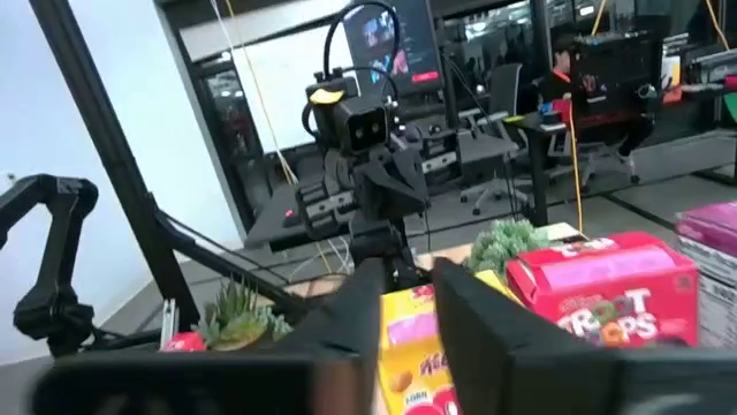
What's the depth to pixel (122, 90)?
~2.89 meters
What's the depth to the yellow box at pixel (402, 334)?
~0.16 meters
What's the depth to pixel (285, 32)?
~3.09 meters
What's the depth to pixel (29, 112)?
~2.23 meters
